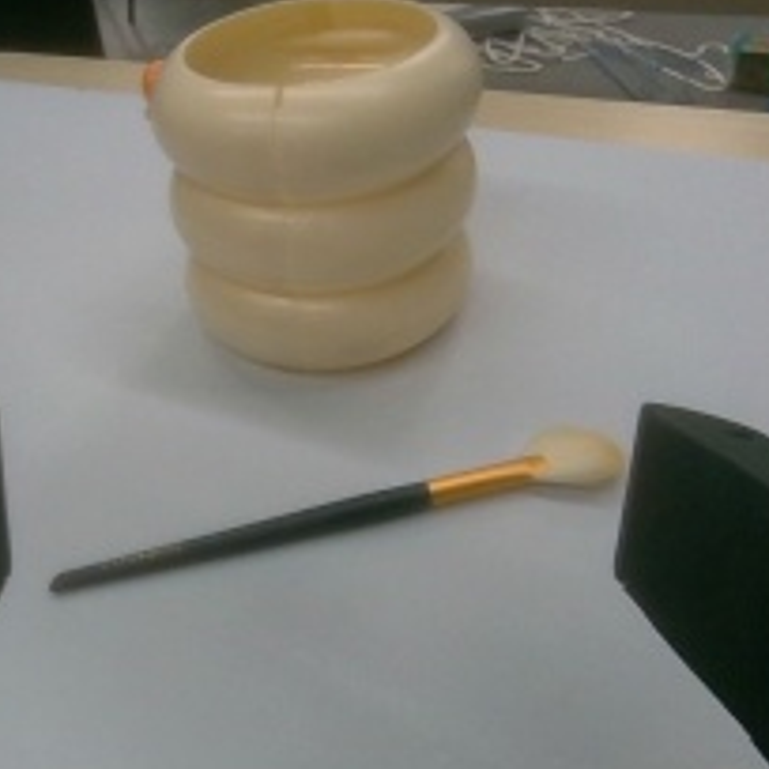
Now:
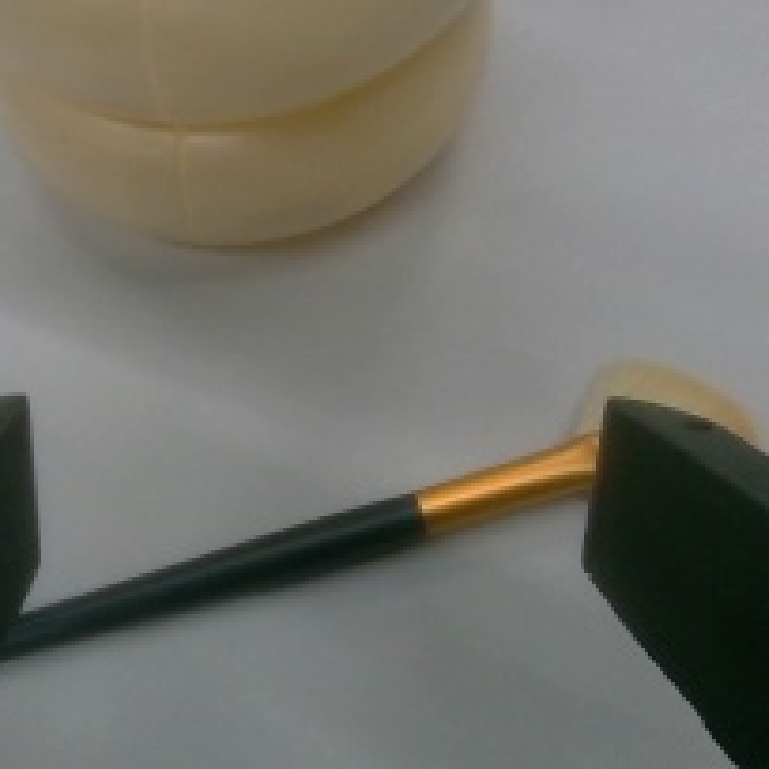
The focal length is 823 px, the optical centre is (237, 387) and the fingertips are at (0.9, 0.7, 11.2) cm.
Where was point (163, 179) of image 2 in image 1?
[288, 328]
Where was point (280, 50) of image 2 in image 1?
[355, 252]
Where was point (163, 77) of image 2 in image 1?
[295, 266]
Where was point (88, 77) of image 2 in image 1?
[255, 268]
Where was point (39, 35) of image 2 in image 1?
[232, 247]
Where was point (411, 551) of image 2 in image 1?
[421, 515]
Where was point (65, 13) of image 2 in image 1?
[248, 235]
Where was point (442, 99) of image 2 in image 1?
[446, 292]
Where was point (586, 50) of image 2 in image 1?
[537, 279]
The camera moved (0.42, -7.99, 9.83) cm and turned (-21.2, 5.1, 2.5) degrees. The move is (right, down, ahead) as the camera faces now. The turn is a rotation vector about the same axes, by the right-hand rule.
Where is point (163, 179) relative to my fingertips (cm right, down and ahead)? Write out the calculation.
Same point in image 1: (288, 328)
Lens distortion: small
With the camera's turn undone = (288, 328) rotated by (21.2, -5.1, -2.5) degrees = (205, -3)
Parallax in y = -3 - 179 = -182 px
Pixels from centre = -3 - 387 = -390 px
Depth = (focal length * move down - pixels from centre * move ahead) / parallax = (823 * (-7.99) - (-390) * 9.83) / (-182) = (-6575.77 - (-3833.7)) / (-182) = -2742.07 / (-182) = 15.1 cm
Right of the camera = (x - centre x) * depth / focal length = (163 - 237) * 15.1 / 823 = -1.4 cm
Down from the camera = (y - centre y) * depth / focal length = (179 - 387) * 15.1 / 823 = -3.8 cm
Offset = (right, down, depth) - fingertips = (-1.4, -3.8, 15.1) - (0.9, 0.7, 11.2) = (-2.3, -4.5, 3.9) cm
Between the fingers? no
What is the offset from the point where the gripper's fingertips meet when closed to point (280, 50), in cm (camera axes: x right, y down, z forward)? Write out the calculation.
Same point in image 1: (355, 252)
Lens distortion: small
With the camera's turn undone = (355, 252) rotated by (21.2, -5.1, -2.5) degrees = (278, -99)
Parallax in y = -99 - 50 = -149 px
Pixels from centre = -99 - 387 = -486 px
Depth = (focal length * move down - pixels from centre * move ahead) / parallax = (823 * (-7.99) - (-486) * 9.83) / (-149) = (-6575.77 - (-4777.38)) / (-149) = -1798.39 / (-149) = 12.1 cm
Right of the camera = (x - centre x) * depth / focal length = (280 - 237) * 12.1 / 823 = 0.6 cm
Down from the camera = (y - centre y) * depth / focal length = (50 - 387) * 12.1 / 823 = -5.0 cm
Offset = (right, down, depth) - fingertips = (0.6, -5.0, 12.1) - (0.9, 0.7, 11.2) = (-0.3, -5.7, 0.9) cm
Between the fingers? no
